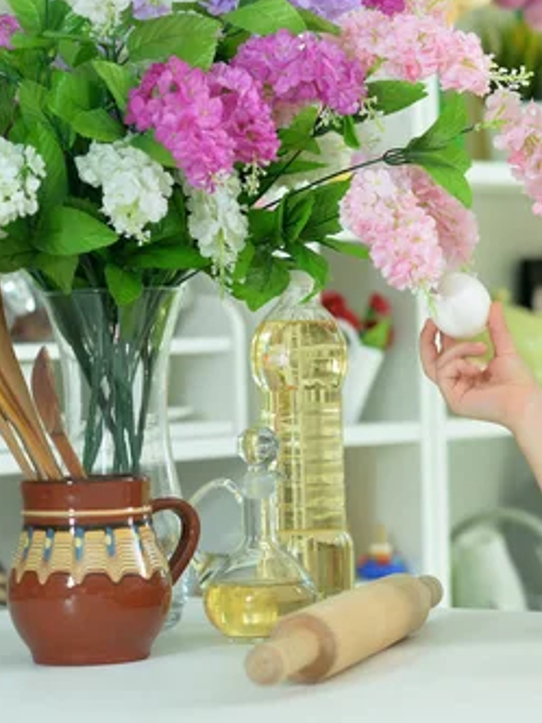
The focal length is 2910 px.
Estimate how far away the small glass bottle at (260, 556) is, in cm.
200.4
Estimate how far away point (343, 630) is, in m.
1.841
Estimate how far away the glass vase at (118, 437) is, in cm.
195.2
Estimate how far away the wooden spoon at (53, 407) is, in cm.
195.6
